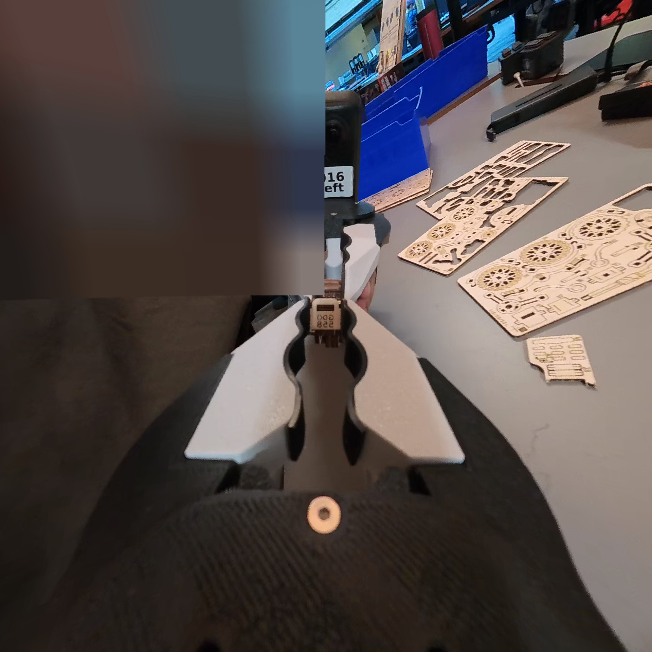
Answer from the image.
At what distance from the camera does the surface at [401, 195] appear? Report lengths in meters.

0.484 meters

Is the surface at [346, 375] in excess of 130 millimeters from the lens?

Yes

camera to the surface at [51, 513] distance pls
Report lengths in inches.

6.1 inches

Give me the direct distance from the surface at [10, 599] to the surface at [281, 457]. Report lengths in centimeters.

18.6 centimeters

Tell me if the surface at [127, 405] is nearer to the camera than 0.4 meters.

Yes

